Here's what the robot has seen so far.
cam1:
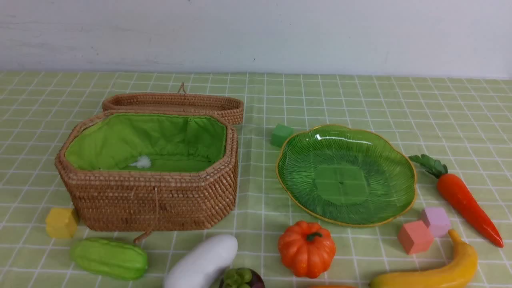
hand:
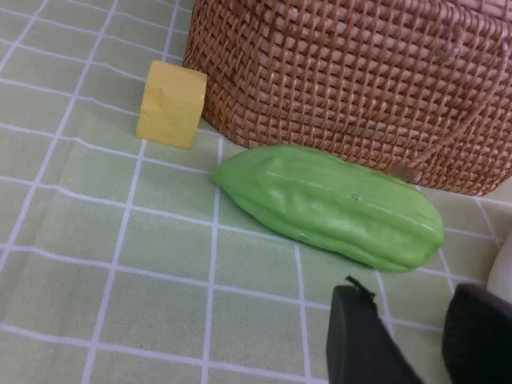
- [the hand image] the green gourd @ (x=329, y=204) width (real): 47 mm
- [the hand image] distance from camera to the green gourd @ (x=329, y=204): 243 mm
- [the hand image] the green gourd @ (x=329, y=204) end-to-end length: 122 mm
